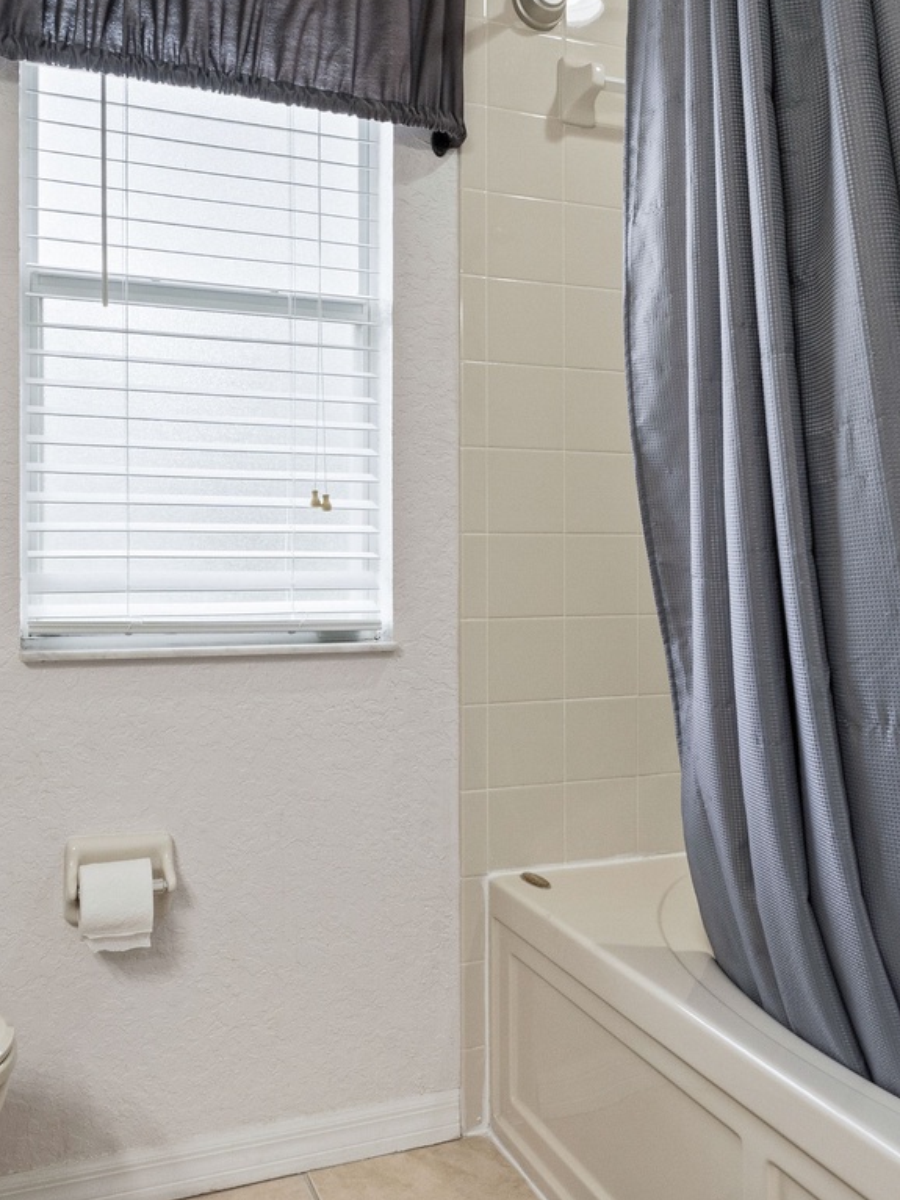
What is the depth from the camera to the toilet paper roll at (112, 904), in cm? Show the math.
Edge pixels: (116, 861), (116, 951)
Actual size parallel to the image plane: about 13.8 cm
Size in pixels = 951 - 861 = 90 px
Focal length: about 1100 px
Depth = focal length * actual size / size in pixels = 1100 * 13.8 / 90 = 168.7 cm
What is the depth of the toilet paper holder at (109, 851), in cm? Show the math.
Edge pixels: (62, 880), (179, 880)
Actual size parallel to the image plane: about 18.7 cm
Size in pixels = 179 - 62 = 117 px
Depth = focal length * actual size / size in pixels = 1100 * 18.7 / 117 = 175.8 cm
